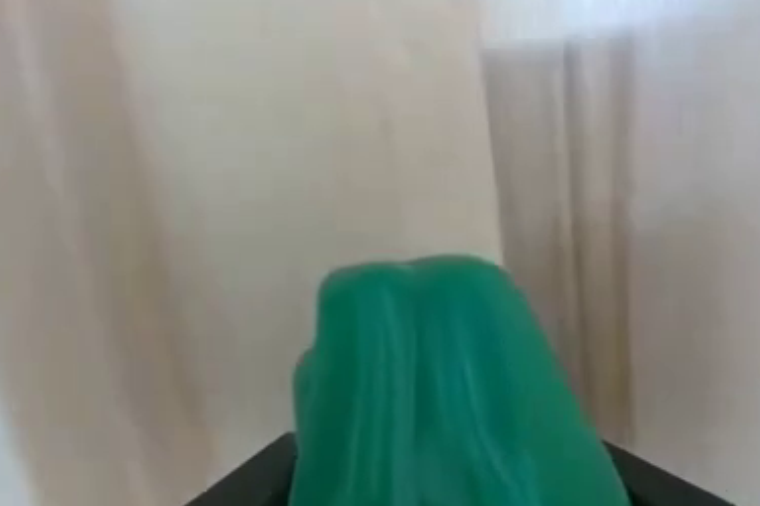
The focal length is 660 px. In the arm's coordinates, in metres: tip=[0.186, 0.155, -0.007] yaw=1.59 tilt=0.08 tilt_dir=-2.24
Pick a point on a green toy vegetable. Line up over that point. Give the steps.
Green toy vegetable: at (452, 478)
Spot straight below the gripper: (435, 455)
Error right in the image ≈ 0.000 m
Error up in the image ≈ 0.015 m, after correcting for the viewing angle (in raw pixels, the point is below the landing spot)
Image right, in the arm's axes = (cos(yaw), sin(yaw)) = (cos(1.59), sin(1.59)) = (-0.019, 1.000)
Image up, in the arm's axes = (-sin(yaw), cos(yaw)) = (-1.000, -0.019)
Move = error right × image right + error up × image up = 0.000 × (-0.019, 1.000) + 0.015 × (-1.000, -0.019) = (-0.015, 0.000) m
New position = tip + move = (0.186, 0.155) + (-0.015, 0.000) = (0.171, 0.155) m
Distance to move = √((-0.015)² + 0.000²) = 0.015 m
Lined up to begin with (within 0.02 m)? 0.015 < 0.02, so yes
